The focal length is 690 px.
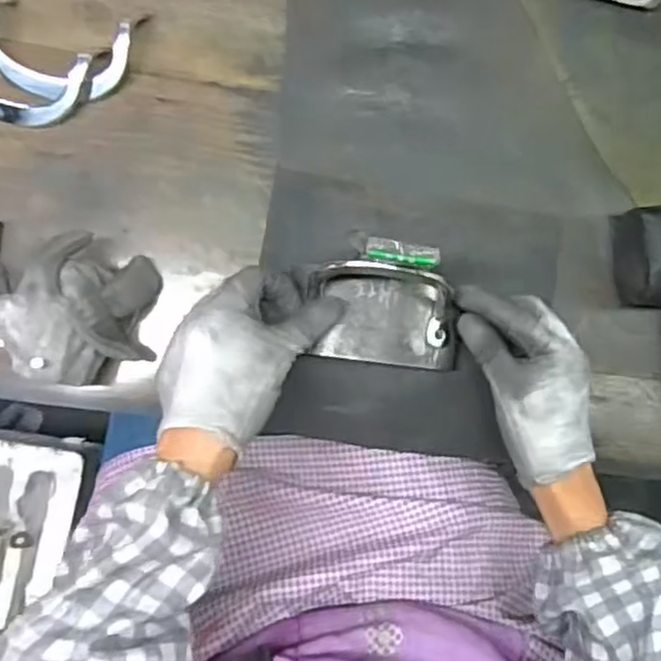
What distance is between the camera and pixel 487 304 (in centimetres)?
44.1

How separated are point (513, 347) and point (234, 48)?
0.288 m

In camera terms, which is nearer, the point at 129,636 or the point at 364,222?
the point at 129,636

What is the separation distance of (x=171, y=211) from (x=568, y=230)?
0.917 ft

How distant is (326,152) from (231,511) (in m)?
0.271

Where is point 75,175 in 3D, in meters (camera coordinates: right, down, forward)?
(-0.164, -0.104, 0.489)

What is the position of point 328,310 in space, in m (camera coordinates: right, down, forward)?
(0.002, -0.014, 0.445)

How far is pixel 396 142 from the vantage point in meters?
0.492

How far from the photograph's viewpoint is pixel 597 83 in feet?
1.619

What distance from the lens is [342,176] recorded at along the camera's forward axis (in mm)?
488

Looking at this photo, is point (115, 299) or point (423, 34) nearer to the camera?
point (115, 299)

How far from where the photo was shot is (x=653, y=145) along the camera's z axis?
19.17 inches

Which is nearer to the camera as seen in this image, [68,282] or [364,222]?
[68,282]

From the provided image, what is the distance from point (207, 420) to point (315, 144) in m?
0.213

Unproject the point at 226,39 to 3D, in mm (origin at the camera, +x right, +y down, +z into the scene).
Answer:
(-70, -208, 504)

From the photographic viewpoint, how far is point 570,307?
19.12 inches

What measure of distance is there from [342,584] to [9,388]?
26.1 centimetres

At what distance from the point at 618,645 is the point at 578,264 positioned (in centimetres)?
25.3

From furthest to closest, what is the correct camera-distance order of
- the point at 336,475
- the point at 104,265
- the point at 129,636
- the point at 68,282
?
the point at 336,475, the point at 104,265, the point at 68,282, the point at 129,636

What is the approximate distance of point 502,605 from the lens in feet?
1.628

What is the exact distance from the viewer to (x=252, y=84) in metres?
0.498

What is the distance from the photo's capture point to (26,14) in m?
0.508

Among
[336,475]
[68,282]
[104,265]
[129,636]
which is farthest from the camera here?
[336,475]
